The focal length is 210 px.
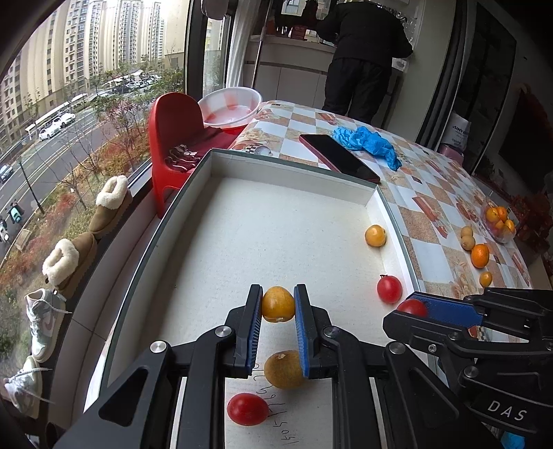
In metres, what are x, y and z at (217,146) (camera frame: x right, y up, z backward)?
(-0.257, 0.381, -0.818)

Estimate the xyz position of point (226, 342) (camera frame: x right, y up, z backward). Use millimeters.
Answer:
(-20, -42, -75)

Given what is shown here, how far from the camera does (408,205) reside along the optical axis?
292 millimetres

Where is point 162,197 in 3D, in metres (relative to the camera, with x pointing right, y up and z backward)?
(-0.506, 0.170, -0.820)

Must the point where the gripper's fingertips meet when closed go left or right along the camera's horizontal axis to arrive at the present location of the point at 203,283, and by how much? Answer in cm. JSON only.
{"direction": "left", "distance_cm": 5.7}

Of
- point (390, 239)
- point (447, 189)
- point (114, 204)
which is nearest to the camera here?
point (390, 239)

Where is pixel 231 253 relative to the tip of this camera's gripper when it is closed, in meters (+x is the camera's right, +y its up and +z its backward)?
(-0.040, 0.020, -0.046)

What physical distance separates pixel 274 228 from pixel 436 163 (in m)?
0.619

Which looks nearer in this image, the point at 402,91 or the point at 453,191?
the point at 453,191

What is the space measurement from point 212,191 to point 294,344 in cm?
17.6

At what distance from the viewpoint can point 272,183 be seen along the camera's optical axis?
0.827 ft

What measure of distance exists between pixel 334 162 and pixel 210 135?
0.770m

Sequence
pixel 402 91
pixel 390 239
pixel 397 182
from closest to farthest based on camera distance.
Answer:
1. pixel 390 239
2. pixel 397 182
3. pixel 402 91

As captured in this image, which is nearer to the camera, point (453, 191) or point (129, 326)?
point (129, 326)

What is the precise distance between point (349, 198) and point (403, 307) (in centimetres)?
17.2

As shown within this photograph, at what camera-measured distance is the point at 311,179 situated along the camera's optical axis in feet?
0.809

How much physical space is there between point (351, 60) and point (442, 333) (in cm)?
136.0

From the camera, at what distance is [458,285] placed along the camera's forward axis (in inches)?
7.76

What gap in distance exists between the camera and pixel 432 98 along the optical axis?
1026mm

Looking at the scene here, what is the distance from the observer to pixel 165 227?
0.461 feet

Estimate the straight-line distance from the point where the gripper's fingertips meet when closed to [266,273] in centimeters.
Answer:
4.1

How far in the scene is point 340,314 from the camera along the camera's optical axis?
15.6cm

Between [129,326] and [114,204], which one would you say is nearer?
[129,326]

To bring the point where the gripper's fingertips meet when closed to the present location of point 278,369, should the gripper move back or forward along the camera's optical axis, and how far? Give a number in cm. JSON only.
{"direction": "back", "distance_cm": 3.0}

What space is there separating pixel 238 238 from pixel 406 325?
0.490 feet

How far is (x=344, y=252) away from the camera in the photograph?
200mm

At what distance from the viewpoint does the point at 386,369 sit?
61mm
